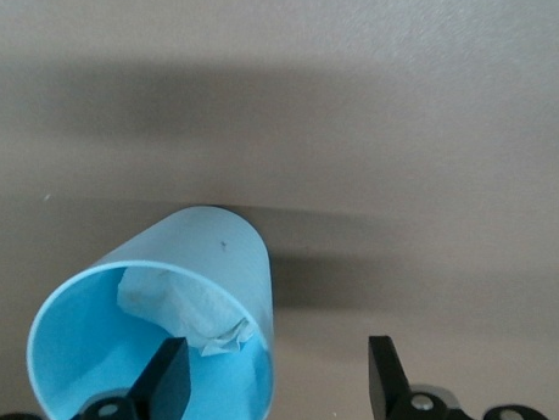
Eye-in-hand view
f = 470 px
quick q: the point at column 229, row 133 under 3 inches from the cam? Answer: No.
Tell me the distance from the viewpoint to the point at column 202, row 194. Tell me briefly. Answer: About 8.3 inches from the camera.
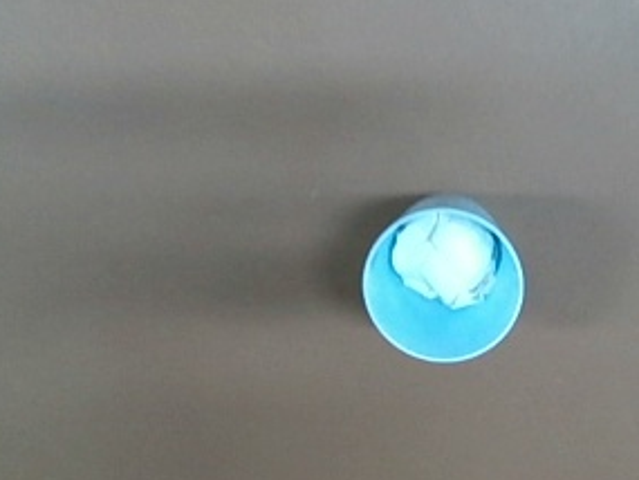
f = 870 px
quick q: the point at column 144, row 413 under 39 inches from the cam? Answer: Yes.
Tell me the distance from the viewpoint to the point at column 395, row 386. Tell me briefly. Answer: About 20.1 inches from the camera.
